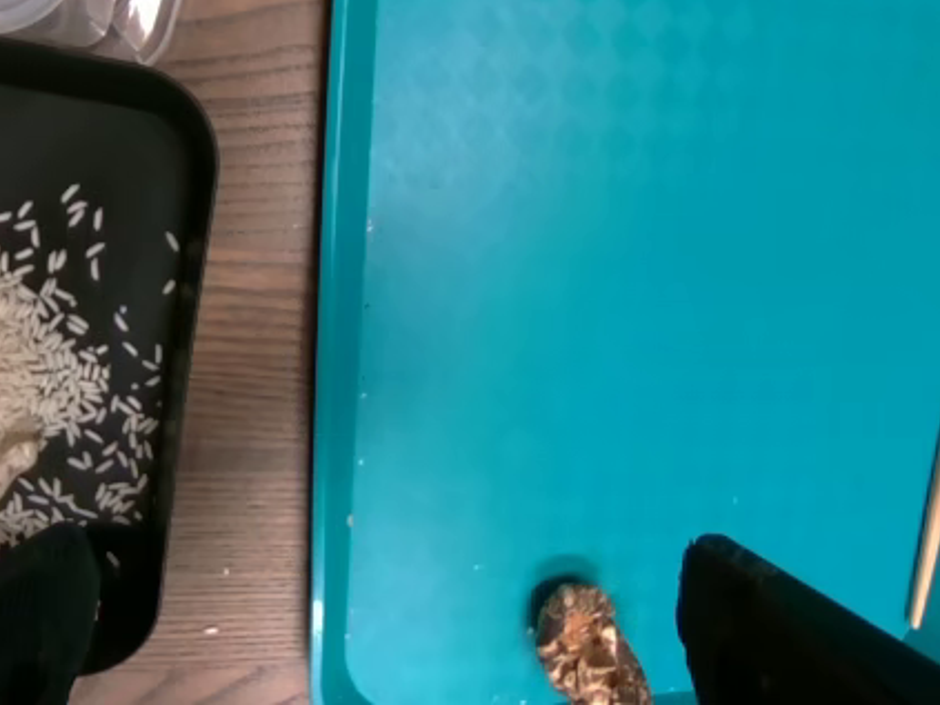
Lateral offset, tool tip to the black tray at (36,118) (metres)? No need to be exact.
=> left 0.11 metres
By how much should the gripper move forward to bring its tips level with the black tray (metres)? No need to be exact.
=> 0.16 metres
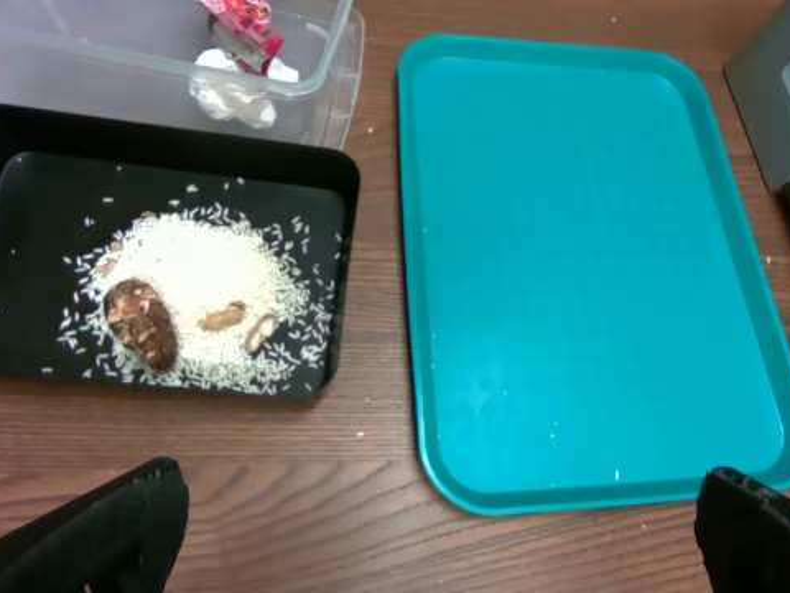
Lateral offset, tool tip to the black tray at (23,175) (metres)? No need to be exact.
=> left 0.31 metres
By how much should the gripper move forward to bring its tips level with the black tray (metres)? No need to be exact.
=> 0.31 metres
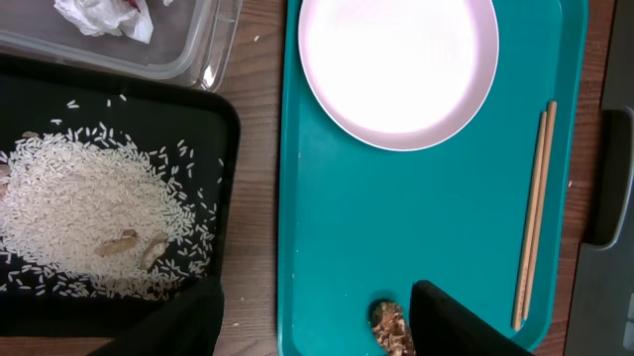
Lateral offset, tool tip to the black tray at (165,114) (metres)? No need to be exact.
=> left 0.12 metres
By how much should the gripper move forward to bring its tips level with the black tray (metres)? No need to be exact.
=> 0.18 metres
